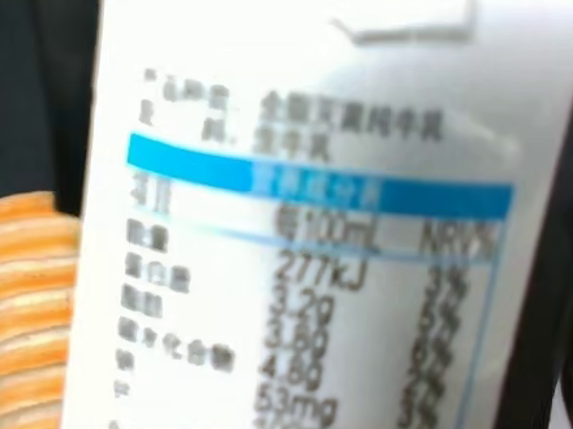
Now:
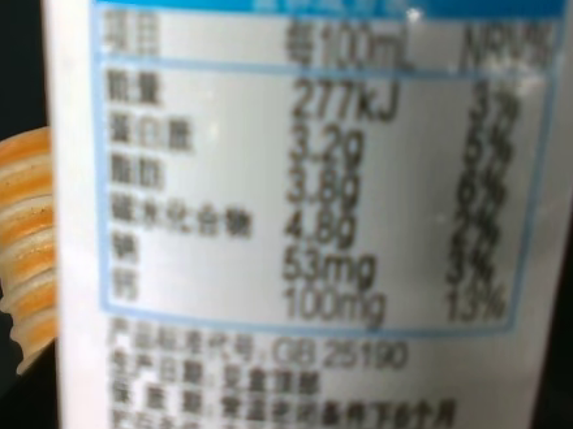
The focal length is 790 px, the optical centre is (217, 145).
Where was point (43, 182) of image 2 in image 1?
[30, 246]
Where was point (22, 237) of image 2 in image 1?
[1, 298]
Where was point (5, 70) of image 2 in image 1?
[5, 129]
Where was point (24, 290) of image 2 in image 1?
out of view
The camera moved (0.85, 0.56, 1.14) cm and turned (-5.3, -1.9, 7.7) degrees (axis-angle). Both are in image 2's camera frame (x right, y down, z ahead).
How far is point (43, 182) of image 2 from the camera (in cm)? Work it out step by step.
Match in image 1: (30, 246)
Lens distortion: small
With the camera's turn undone = (30, 246) rotated by (5.3, 1.9, -7.7) degrees = (69, 194)
Shift in x = 69 - 43 = 26 px
Pixels from centre = 69 - 217 = -148 px
Depth = (focal length * move right - pixels from centre * move ahead) / shift = (790 * 0.85 - (-148) * 1.14) / 26 = (671.5 - (-168.72)) / 26 = 840.22 / 26 = 32.3 cm
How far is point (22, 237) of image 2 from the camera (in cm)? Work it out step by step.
Match in image 1: (1, 298)
Lens distortion: small
With the camera's turn undone = (1, 298) rotated by (5.3, 1.9, -7.7) degrees = (49, 248)
Shift in x = 49 - 22 = 27 px
Pixels from centre = 49 - 217 = -168 px
Depth = (focal length * move right - pixels from centre * move ahead) / shift = (790 * 0.85 - (-168) * 1.14) / 27 = (671.5 - (-191.52)) / 27 = 863.02 / 27 = 32.0 cm
